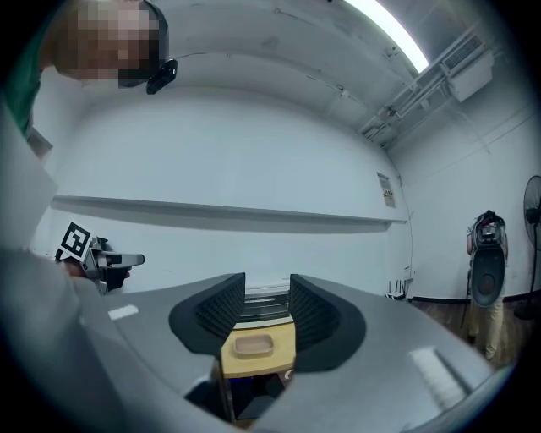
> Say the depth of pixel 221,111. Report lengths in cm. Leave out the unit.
110.8
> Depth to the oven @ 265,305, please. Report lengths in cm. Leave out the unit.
66.8
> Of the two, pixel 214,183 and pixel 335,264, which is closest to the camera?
pixel 214,183
